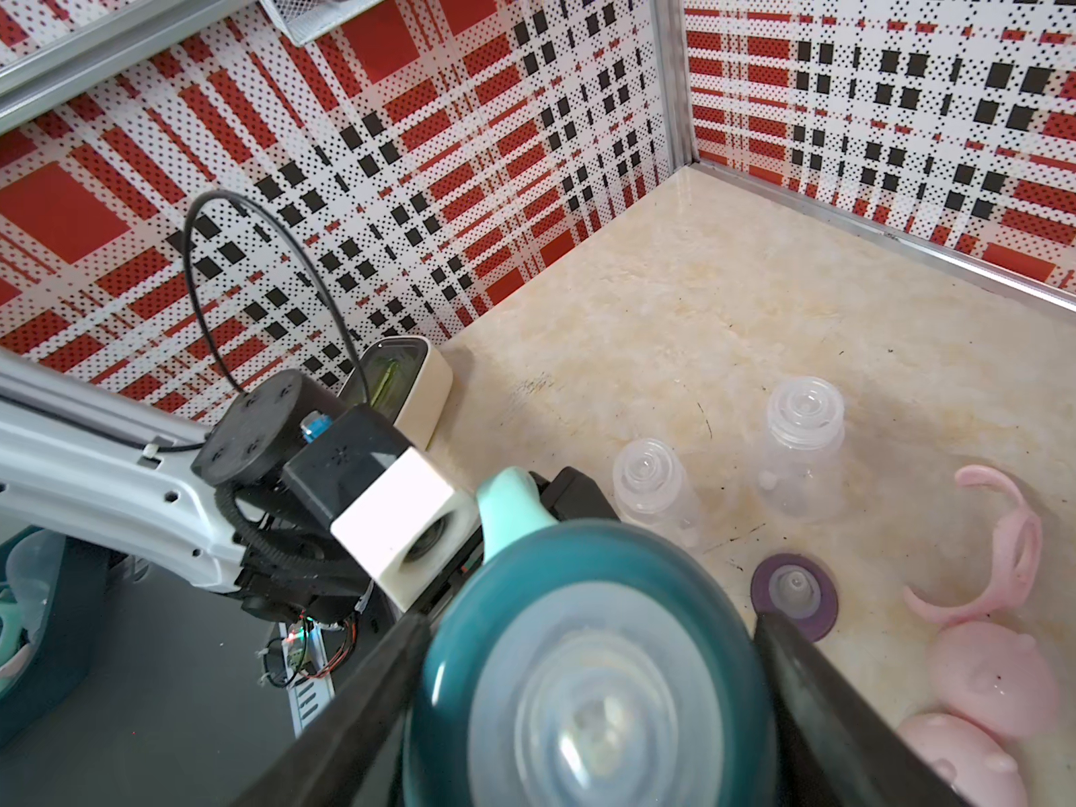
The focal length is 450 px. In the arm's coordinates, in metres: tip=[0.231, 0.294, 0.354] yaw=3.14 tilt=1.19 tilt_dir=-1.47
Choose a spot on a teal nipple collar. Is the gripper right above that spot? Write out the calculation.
Teal nipple collar: at (469, 628)
Where the gripper would land: (590, 654)
Gap right in the image ≈ -0.015 m
Gap up in the image ≈ -0.001 m
Image right, in the arm's axes = (cos(yaw), sin(yaw)) = (cos(3.14), sin(3.14)) = (-1.000, 0.002)
Image up, in the arm's axes = (-sin(yaw), cos(yaw)) = (-0.002, -1.000)
Move = gap right × image right + gap up × image up = -0.015 × (-1.000, 0.002) + (-0.001) × (-0.002, -1.000) = (0.015, 0.001) m
New position = tip + move = (0.231, 0.294) + (0.015, 0.001) = (0.246, 0.295) m
Distance to move = √(0.015² + 0.001²) = 0.015 m
Lined up (within 0.02 m)? 0.015 < 0.02, so yes
